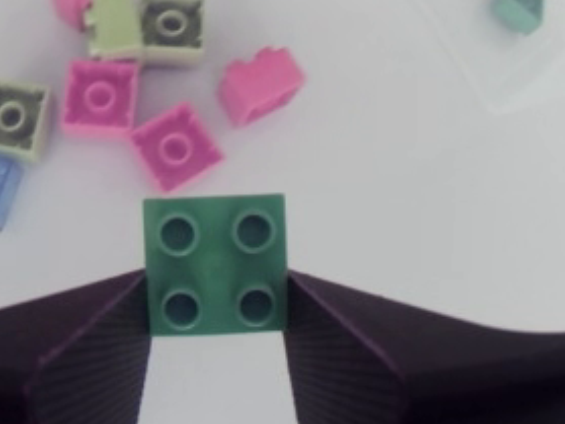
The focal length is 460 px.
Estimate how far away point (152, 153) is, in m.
0.199
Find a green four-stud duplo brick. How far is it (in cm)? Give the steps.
Location: (215, 268)
Edges: (145, 268), (287, 262)
Apparent size = sqrt((287 - 145)^2 + (268 - 262)^2) = 142 px
Real size: about 3.0 cm
Distance from the camera = focal length * real size / apparent size = 460 * 3.0 / 142 = 9.7 cm
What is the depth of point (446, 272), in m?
0.222
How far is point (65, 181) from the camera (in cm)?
20.5
